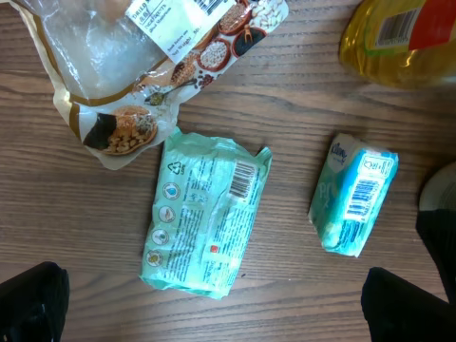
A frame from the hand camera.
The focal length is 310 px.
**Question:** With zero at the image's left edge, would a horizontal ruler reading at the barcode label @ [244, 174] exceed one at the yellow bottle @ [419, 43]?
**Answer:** no

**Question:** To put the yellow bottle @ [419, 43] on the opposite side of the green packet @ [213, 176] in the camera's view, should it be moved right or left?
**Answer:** left

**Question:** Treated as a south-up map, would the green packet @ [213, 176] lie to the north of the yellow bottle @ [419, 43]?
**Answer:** yes

